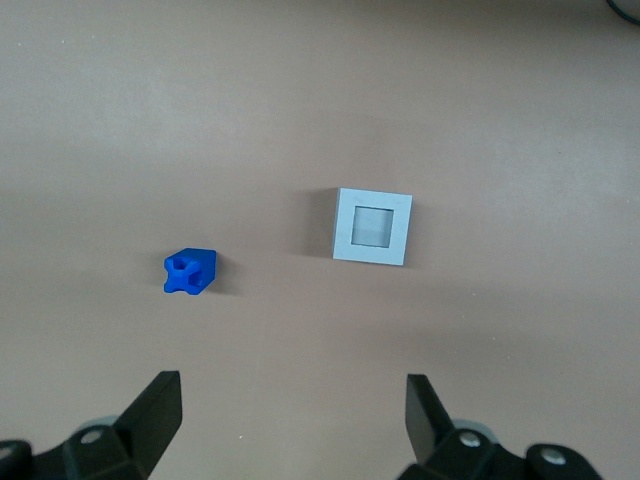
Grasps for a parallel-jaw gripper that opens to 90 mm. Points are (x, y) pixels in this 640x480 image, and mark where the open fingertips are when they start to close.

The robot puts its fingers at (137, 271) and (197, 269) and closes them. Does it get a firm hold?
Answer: No

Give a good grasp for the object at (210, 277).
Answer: [[155, 280], [219, 264]]

